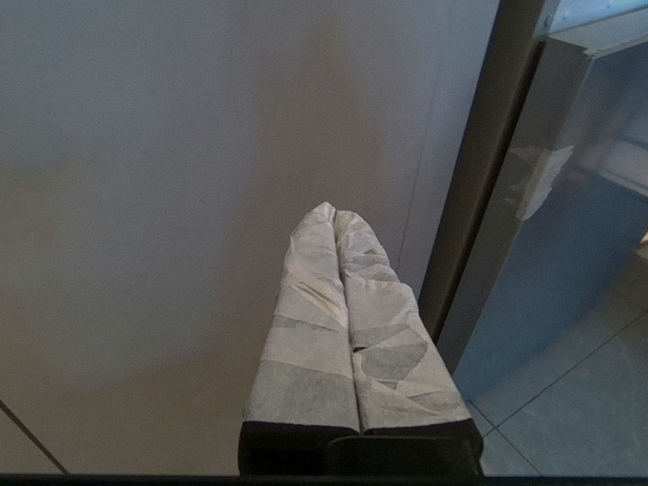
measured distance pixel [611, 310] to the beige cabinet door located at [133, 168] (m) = 1.297
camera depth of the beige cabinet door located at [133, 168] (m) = 0.296
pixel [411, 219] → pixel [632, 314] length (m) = 0.980
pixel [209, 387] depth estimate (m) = 0.502
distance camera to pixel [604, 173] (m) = 0.599
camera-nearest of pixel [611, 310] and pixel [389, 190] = pixel [389, 190]
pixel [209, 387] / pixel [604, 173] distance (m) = 0.574
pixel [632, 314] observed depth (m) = 1.199
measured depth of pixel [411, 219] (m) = 0.552
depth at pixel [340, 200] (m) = 0.448
